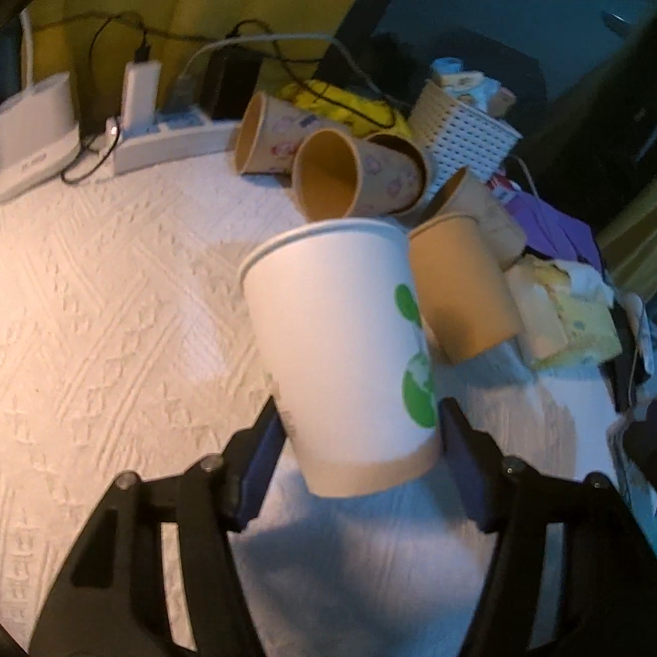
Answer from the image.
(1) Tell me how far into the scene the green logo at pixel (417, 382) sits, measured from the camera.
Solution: 9.3 cm
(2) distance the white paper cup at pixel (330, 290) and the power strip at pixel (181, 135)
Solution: 22.7 cm
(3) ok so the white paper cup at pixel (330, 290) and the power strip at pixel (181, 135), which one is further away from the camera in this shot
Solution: the power strip
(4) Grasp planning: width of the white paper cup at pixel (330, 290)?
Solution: 5.2 cm
